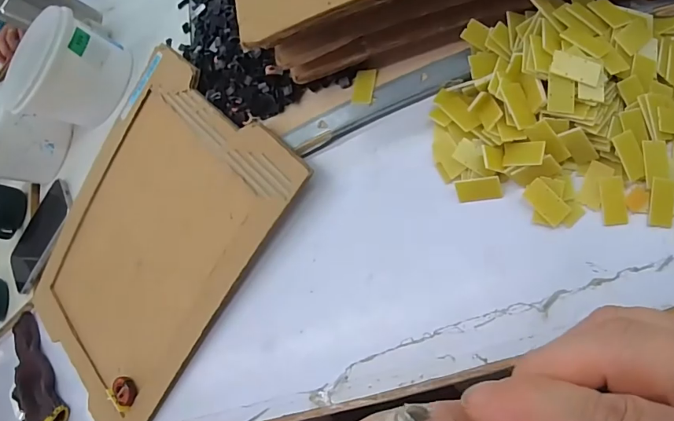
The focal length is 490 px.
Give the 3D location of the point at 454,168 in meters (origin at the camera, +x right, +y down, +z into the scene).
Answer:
(0.073, -0.028, 0.299)

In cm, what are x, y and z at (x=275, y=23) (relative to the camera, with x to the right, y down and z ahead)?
(-3.9, -12.0, 28.7)

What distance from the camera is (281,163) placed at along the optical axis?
350mm

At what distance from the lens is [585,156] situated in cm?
26.3

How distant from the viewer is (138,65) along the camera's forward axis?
0.51m

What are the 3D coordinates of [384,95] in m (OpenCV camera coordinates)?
(0.032, -0.083, 0.338)

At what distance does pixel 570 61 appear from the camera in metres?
0.24

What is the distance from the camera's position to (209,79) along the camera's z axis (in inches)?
16.39

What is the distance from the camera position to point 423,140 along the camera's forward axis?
12.73 inches

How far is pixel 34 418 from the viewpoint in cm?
49.9

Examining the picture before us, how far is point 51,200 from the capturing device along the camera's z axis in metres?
0.54

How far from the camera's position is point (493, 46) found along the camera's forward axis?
11.11 inches
